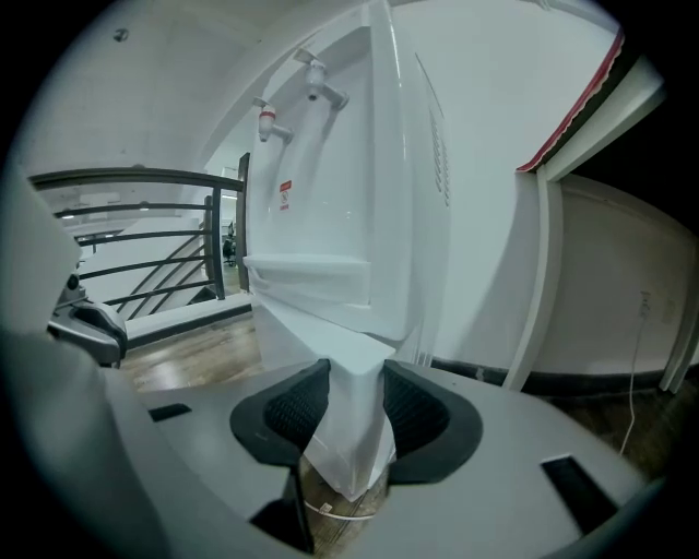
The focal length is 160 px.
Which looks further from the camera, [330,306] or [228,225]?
[228,225]

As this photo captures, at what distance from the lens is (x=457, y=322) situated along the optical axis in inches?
18.70

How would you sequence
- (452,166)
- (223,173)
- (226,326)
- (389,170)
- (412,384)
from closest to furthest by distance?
(412,384)
(389,170)
(452,166)
(226,326)
(223,173)

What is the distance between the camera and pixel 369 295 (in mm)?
123

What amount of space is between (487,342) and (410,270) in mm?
549

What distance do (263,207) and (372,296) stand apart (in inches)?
10.17

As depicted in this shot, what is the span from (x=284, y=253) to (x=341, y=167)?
143 mm

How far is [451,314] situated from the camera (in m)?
0.482

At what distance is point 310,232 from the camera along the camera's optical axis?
0.635 feet

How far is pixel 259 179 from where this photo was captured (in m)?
0.241

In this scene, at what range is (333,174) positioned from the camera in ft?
0.525

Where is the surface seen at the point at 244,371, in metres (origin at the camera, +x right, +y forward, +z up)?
(-0.442, 0.552, -0.364)

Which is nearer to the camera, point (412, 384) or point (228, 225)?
point (412, 384)

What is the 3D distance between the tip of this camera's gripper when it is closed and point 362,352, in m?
0.016

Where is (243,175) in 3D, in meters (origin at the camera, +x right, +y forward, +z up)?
(-0.873, 1.034, 0.854)

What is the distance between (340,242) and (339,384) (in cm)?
12.9

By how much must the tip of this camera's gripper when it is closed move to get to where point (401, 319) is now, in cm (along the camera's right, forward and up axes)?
(4.1, 0.5, 2.7)

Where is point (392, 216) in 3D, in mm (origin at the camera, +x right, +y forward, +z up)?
(27, 104, 44)

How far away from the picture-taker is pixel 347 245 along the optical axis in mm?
161

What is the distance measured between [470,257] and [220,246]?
1453 millimetres

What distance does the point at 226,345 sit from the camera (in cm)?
70.4

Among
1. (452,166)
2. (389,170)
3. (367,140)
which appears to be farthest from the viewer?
(452,166)

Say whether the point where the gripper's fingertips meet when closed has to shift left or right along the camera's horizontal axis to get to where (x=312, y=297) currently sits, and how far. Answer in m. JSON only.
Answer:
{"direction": "left", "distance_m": 0.033}

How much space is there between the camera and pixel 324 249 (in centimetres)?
18.2

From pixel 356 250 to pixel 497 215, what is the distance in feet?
1.608

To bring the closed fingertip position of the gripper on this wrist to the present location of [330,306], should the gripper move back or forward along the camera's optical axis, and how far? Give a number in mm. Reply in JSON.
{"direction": "forward", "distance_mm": 42}

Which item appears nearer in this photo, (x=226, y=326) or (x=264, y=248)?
(x=264, y=248)
